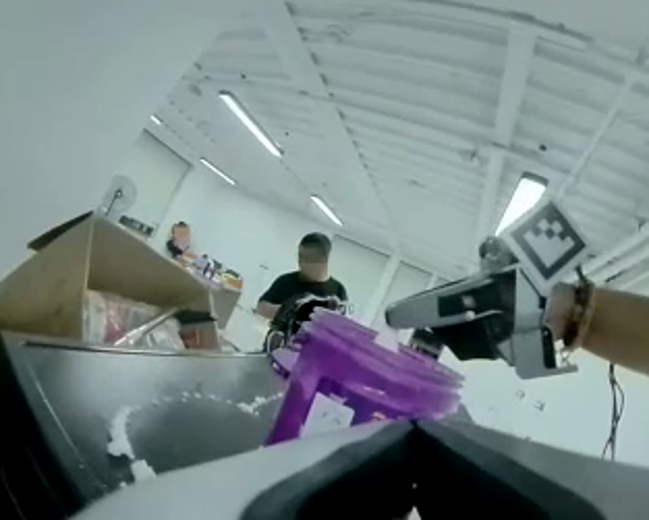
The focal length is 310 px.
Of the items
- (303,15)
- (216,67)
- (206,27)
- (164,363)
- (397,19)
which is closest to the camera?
(164,363)

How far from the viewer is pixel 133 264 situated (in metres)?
0.854

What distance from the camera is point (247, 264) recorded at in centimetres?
523.8

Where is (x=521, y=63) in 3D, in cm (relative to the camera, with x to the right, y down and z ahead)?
(92.3, -101.9, 120.7)

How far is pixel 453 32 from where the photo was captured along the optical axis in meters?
1.480

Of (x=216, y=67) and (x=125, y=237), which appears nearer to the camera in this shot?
(x=125, y=237)

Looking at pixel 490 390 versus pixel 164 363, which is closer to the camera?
pixel 164 363

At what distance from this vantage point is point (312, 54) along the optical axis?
236.5 centimetres

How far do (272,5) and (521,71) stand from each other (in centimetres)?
174.0

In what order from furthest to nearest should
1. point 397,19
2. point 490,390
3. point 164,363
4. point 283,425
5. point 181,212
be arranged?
point 181,212, point 490,390, point 397,19, point 164,363, point 283,425

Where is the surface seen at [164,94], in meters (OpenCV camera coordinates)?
(-0.699, -0.684, 1.239)

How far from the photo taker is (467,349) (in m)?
0.286

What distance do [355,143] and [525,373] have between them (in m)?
3.469

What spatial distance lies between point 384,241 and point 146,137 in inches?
183.43

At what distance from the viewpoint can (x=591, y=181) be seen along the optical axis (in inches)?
68.85

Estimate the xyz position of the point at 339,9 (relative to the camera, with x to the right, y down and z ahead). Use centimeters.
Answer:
(0.7, -164.3, 177.2)

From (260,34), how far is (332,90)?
0.793 meters

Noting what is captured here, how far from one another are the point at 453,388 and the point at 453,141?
2.610m

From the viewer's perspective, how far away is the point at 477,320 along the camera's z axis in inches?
9.96

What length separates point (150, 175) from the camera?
17.770ft

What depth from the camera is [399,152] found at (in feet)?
10.115

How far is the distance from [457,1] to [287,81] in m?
2.066

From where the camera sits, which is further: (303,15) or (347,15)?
(303,15)
